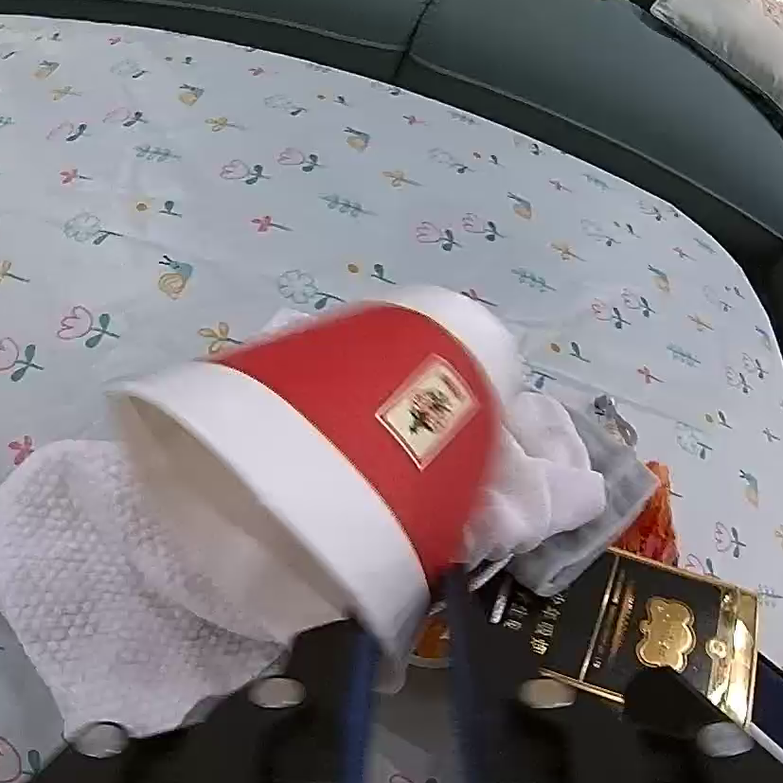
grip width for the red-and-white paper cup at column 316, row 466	3 inches
